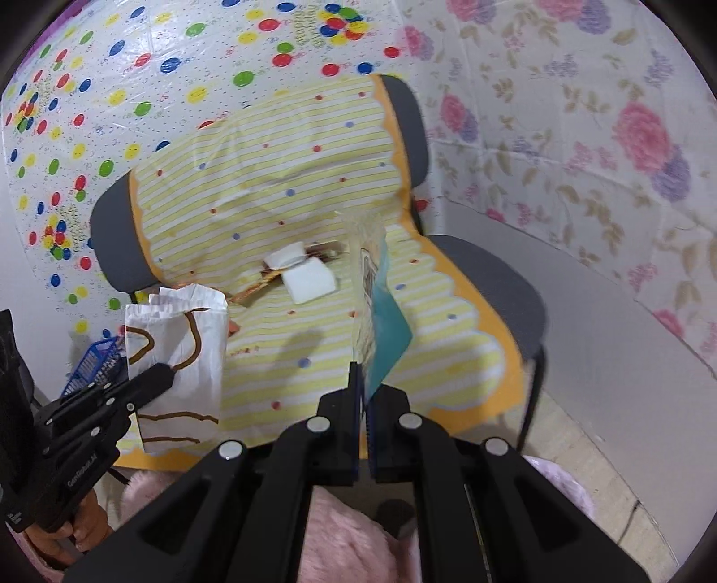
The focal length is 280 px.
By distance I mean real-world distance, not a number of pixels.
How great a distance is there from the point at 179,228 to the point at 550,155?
0.734m

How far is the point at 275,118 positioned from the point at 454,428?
56.1cm

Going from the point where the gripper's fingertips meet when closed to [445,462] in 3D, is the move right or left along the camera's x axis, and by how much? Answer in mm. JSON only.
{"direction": "right", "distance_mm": 21}

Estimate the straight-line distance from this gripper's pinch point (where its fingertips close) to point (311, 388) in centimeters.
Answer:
16.2

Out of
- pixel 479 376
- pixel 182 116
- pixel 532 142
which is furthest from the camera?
pixel 182 116

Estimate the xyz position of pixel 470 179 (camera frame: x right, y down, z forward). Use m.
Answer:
(0.298, -0.326, 0.636)

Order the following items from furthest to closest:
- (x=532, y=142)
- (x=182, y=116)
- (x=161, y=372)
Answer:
(x=182, y=116) > (x=532, y=142) > (x=161, y=372)

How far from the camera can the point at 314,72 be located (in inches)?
20.03

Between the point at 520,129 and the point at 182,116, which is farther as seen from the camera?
the point at 182,116

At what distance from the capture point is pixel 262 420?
256 millimetres

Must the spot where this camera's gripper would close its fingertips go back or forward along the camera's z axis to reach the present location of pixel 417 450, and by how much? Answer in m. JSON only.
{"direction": "back", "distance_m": 0.062}

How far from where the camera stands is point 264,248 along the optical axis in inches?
20.35

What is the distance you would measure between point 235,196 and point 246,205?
27 millimetres

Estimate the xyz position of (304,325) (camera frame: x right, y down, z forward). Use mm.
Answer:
(-71, 30, 363)

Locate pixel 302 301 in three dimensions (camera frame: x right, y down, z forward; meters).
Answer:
(-0.082, -0.001, 0.405)

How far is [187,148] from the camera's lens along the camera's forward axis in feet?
1.311

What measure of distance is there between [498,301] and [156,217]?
0.626 m

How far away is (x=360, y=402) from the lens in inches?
3.66

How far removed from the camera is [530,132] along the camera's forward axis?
0.385 meters

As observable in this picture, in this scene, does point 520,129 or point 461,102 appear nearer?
point 520,129

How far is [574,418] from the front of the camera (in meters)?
0.515

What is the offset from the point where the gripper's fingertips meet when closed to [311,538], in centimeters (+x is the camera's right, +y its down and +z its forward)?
(-4.0, 16.1, 3.7)

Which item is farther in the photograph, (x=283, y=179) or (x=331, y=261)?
(x=331, y=261)

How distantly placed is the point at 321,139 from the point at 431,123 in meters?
0.421

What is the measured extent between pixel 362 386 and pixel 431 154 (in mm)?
834

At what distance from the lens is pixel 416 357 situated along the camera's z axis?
27.8cm

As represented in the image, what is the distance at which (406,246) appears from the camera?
1.614ft
